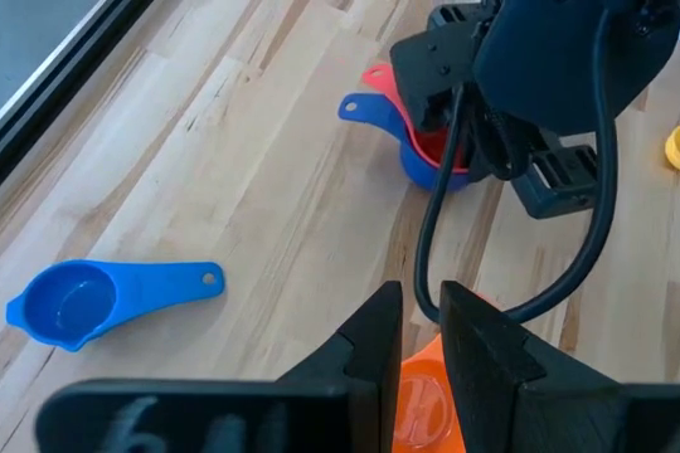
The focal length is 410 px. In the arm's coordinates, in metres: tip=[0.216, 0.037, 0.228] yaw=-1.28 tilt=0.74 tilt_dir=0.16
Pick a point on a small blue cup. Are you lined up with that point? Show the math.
Small blue cup: at (85, 296)
Going straight down, the gripper lands at: (366, 364)
Gap right in the picture ≈ -0.220 m
Gap up in the picture ≈ 0.045 m
Picture right, in the arm's axes = (cos(yaw), sin(yaw)) = (cos(-1.28), sin(-1.28)) = (0.287, -0.958)
Picture up, in the arm's axes = (-sin(yaw), cos(yaw)) = (0.958, 0.287)
Move = gap right × picture right + gap up × picture up = -0.220 × (0.287, -0.958) + 0.045 × (0.958, 0.287) = (-0.020, 0.224) m
New position = tip + move = (0.216, 0.037) + (-0.020, 0.224) = (0.196, 0.261) m
Length of the move = √((-0.020)² + 0.224²) = 0.225 m
Lined up (within 0.02 m)? 0.225 ≥ 0.02, so no
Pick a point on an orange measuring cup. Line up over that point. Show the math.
Orange measuring cup: at (426, 428)
Going straight down, the gripper lands at: (366, 364)
Gap right in the picture ≈ 0.048 m
Gap up in the picture ≈ -0.048 m
Picture right, in the arm's axes = (cos(yaw), sin(yaw)) = (cos(-1.28), sin(-1.28)) = (0.287, -0.958)
Picture up, in the arm's axes = (-sin(yaw), cos(yaw)) = (0.958, 0.287)
Move = gap right × picture right + gap up × picture up = 0.048 × (0.287, -0.958) + (-0.048) × (0.958, 0.287) = (-0.032, -0.060) m
New position = tip + move = (0.216, 0.037) + (-0.032, -0.060) = (0.184, -0.023) m
Length of the move = √((-0.032)² + (-0.060)²) = 0.068 m
Lined up before the move (within 0.02 m)? 0.068 ≥ 0.02, so no
